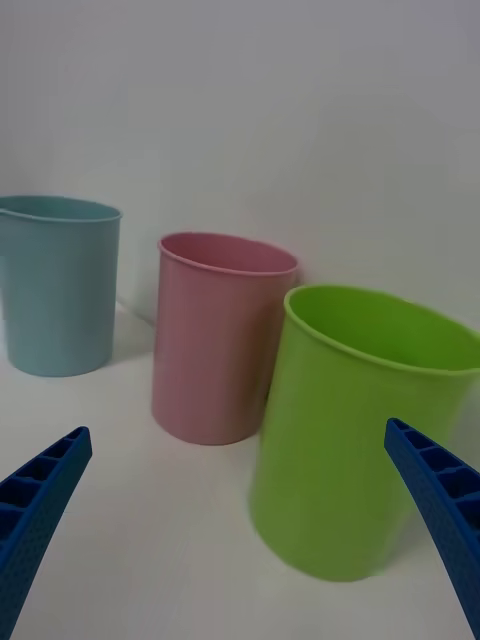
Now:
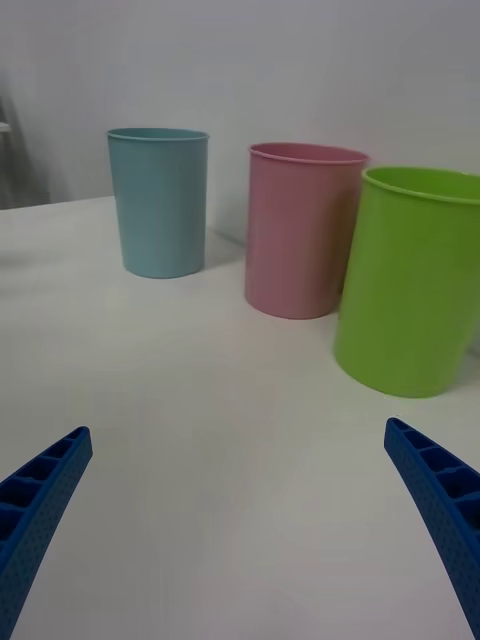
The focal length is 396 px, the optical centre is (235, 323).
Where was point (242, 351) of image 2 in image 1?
[132, 501]
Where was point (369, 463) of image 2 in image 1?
out of view
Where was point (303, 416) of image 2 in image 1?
[195, 626]
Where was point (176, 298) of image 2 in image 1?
[65, 410]
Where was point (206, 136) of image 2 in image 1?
[118, 215]
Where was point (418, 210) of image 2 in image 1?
[349, 371]
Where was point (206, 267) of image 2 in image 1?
[113, 360]
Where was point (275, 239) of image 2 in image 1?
[186, 355]
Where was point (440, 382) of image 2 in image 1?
[375, 562]
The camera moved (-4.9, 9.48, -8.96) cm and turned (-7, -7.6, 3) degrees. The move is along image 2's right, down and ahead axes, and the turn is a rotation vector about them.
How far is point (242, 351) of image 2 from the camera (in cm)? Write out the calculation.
In image 1: (132, 501)
Lens distortion: small
Without the rotation = (132, 501) rotated by (7, 7.6, -3) degrees = (197, 446)
Shift in y = 446 - 351 = 95 px
Pixels from centre = 446 - 323 = 123 px
Depth = (focal length · move down - pixels from centre · move ahead) / shift = (396 · 9.48 - 123 · (-8.96)) / 95 = (3754.08 - (-1102.08)) / 95 = 4856.16 / 95 = 51.1 cm
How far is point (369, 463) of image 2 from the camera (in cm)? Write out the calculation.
In image 1: out of view, so can't triangulate
Depth ≈ 36.1 cm
